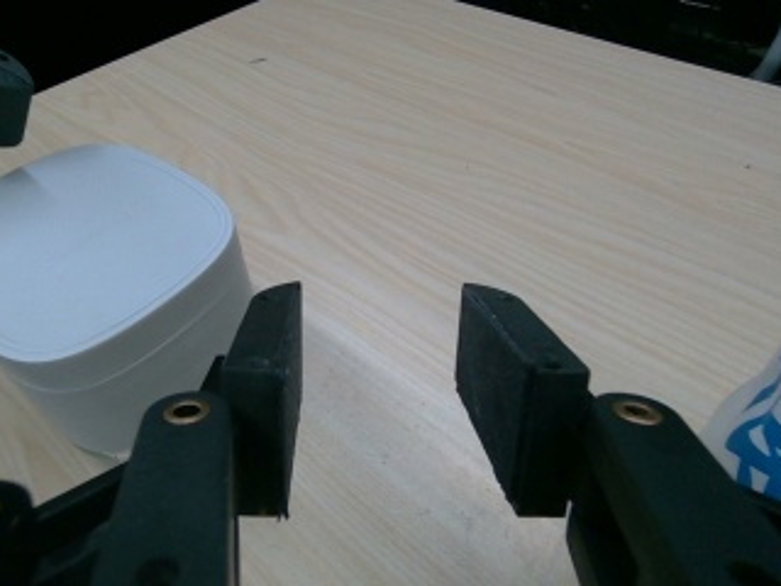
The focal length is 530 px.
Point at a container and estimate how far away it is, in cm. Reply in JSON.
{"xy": [93, 303], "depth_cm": 13.1}
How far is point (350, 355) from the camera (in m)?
0.257
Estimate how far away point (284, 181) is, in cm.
35.1
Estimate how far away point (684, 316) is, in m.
0.262
